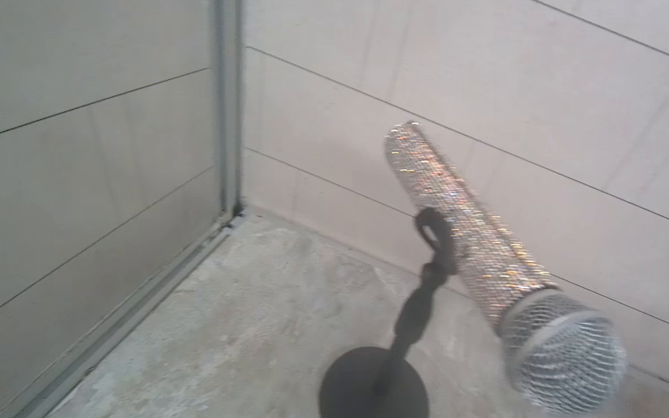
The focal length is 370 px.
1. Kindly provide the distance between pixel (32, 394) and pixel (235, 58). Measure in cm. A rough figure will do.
About 35 cm
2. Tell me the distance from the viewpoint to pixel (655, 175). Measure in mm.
About 382 mm
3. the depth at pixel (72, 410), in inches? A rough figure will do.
About 13 in
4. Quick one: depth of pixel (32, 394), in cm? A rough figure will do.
About 33 cm
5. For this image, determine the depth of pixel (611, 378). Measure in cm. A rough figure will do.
About 14 cm
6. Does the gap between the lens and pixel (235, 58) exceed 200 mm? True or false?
True
